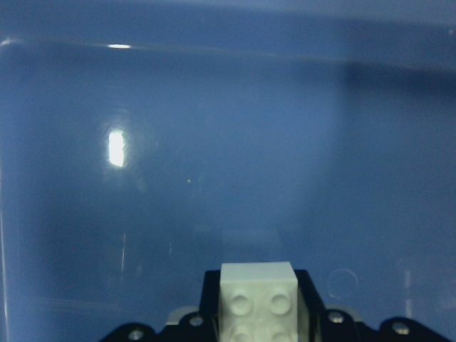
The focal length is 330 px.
(1) How far do the arm's fingertips sit from the white block? [inches]
Solution: 1.0 inches.
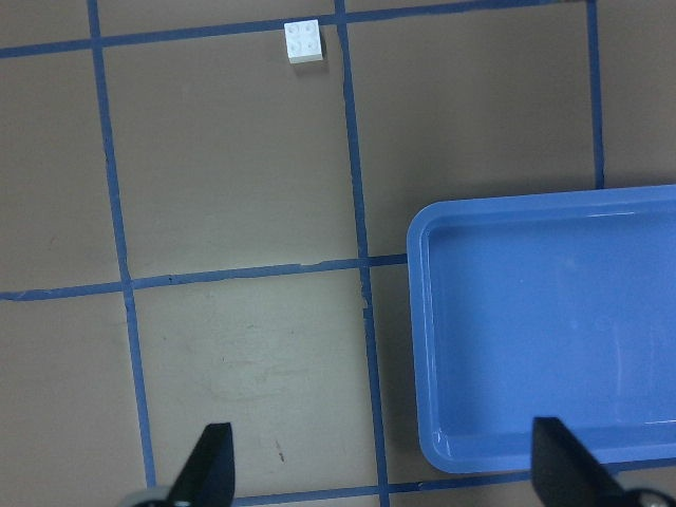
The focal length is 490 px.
(2) How far do the arm's fingertips sit from the white block? [inches]
Solution: 15.5 inches.
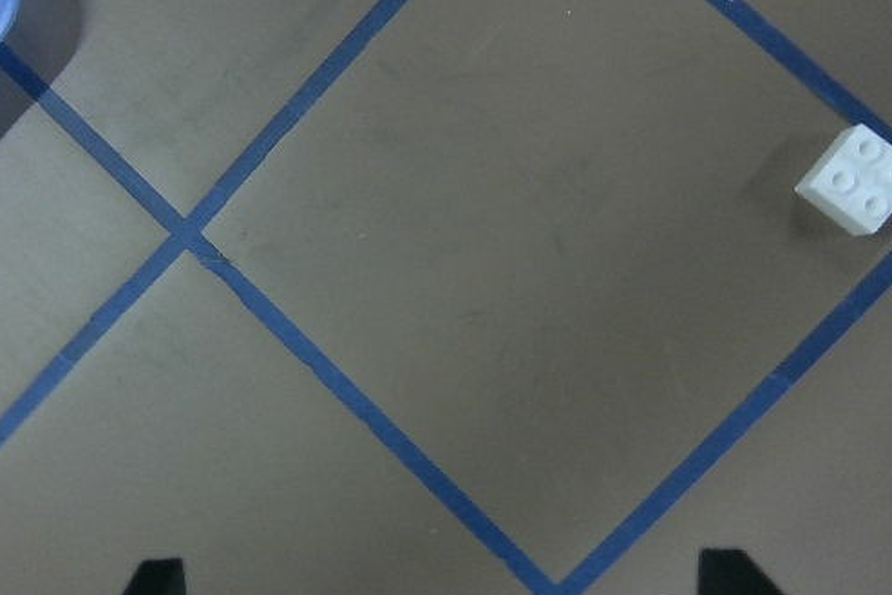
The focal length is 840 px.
(3) How far do the arm's fingertips sit from the white block? [inches]
Solution: 10.6 inches.
